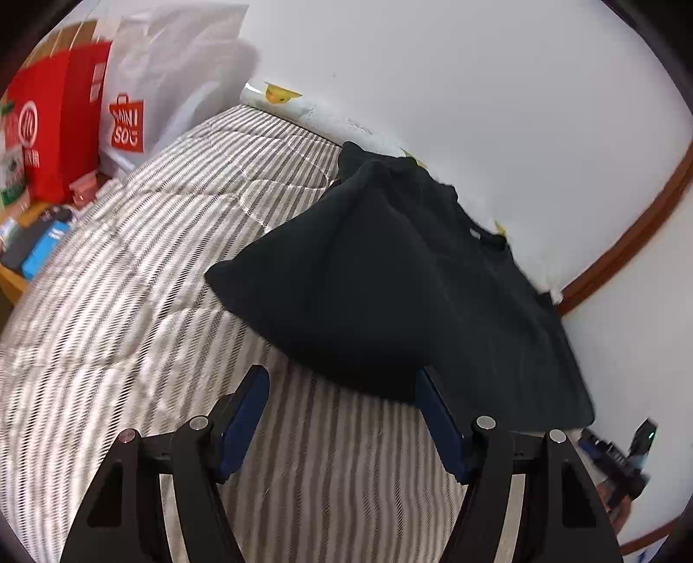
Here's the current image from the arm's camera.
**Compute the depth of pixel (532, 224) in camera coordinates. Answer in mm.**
Close to 500 millimeters.

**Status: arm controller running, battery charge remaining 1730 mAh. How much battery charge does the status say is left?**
1730 mAh

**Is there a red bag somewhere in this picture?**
Yes, there is a red bag at the upper left.

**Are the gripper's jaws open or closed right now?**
They are open.

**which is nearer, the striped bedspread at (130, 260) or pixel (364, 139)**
Closer: the striped bedspread at (130, 260)

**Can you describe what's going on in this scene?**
A dark garment is spread out on a bed with a striped cover, next to a white wall. A red bag and a white plastic bag stand at the upper left, near a few small items. The jaws of a gripper reach in from the bottom, and part of another gripper shows at the right edge.

